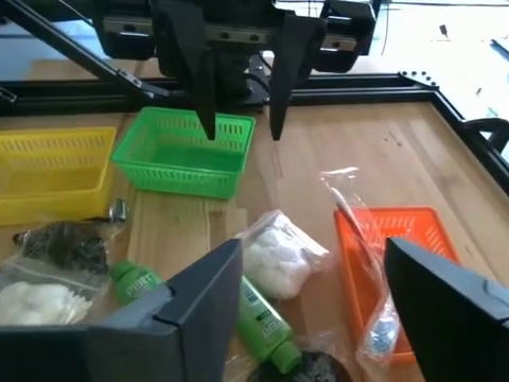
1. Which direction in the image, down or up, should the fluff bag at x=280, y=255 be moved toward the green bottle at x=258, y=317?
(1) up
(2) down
(2) down
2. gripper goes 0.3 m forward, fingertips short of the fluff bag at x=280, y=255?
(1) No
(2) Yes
(1) No
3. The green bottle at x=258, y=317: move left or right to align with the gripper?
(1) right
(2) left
(1) right
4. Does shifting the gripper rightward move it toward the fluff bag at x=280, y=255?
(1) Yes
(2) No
(2) No
